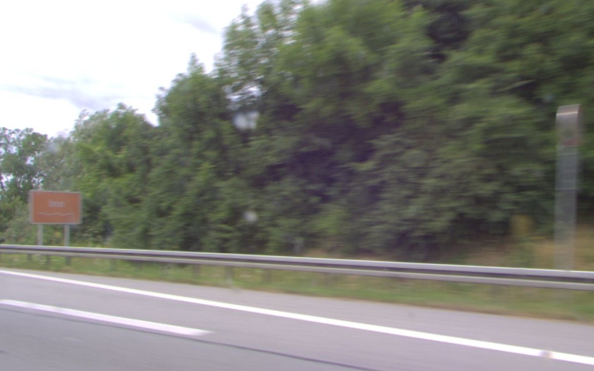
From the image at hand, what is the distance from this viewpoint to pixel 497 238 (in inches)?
532

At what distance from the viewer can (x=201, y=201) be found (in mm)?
19194

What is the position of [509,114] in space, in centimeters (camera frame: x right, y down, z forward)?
(544, -177, 1258)

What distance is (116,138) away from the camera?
28904mm

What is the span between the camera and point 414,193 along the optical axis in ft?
46.1

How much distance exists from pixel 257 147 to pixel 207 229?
12.0ft

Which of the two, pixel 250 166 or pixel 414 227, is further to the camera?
pixel 250 166

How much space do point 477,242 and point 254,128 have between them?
8.85 m

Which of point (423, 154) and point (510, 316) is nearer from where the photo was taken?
point (510, 316)

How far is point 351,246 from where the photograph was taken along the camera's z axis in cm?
1557

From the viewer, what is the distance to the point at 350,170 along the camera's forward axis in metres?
16.8

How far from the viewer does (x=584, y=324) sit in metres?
7.34

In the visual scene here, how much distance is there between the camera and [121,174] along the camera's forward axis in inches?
1099

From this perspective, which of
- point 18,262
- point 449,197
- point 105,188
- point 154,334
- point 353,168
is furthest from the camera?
point 105,188

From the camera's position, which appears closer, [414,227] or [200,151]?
[414,227]

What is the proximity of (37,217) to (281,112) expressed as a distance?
10.4 meters

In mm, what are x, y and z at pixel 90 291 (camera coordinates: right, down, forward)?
(-4832, 2432, 12734)

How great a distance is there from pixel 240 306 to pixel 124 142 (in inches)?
823

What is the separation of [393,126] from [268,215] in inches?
204

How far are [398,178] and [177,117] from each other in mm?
10757

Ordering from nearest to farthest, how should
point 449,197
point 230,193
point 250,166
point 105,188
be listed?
1. point 449,197
2. point 230,193
3. point 250,166
4. point 105,188

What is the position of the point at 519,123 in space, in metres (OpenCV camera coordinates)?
(6.36, -1.73, 14.02)

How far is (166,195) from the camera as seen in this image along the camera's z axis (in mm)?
20764
